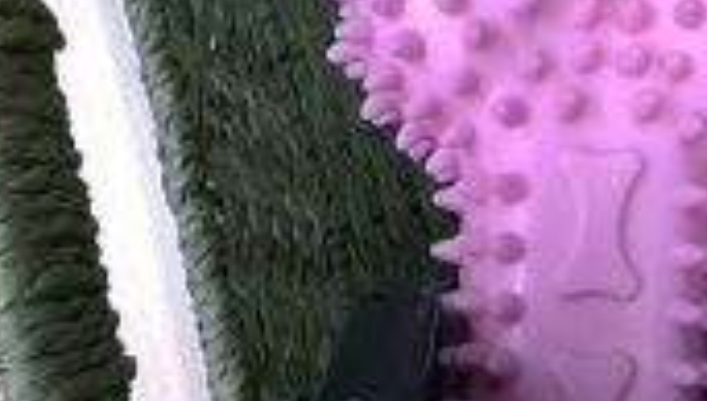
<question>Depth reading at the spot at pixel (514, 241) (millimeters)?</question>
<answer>79</answer>
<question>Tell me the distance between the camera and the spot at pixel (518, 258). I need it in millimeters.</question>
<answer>79</answer>
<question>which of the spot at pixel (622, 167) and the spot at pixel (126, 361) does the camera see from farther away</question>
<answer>spot at pixel (126, 361)</answer>
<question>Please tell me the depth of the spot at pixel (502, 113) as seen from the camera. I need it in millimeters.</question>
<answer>81</answer>
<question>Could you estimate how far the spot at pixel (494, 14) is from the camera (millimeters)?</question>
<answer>83</answer>
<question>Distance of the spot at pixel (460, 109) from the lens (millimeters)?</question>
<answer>84</answer>
